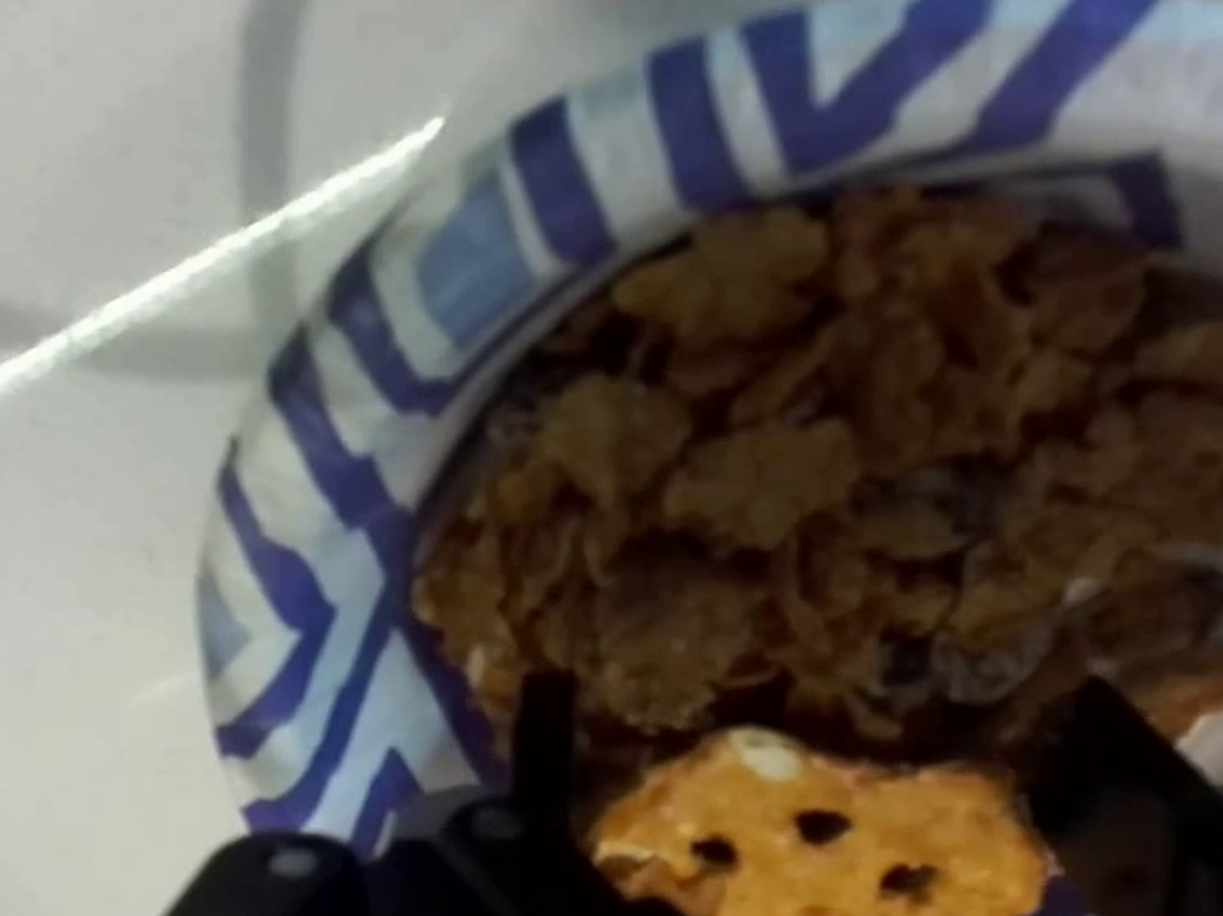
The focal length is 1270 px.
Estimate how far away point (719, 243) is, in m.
0.118
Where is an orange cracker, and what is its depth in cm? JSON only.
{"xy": [841, 863], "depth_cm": 15.6}
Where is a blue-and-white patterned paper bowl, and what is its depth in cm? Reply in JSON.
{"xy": [286, 551], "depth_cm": 12.7}
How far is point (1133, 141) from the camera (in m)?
0.094
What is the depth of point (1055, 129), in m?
0.094
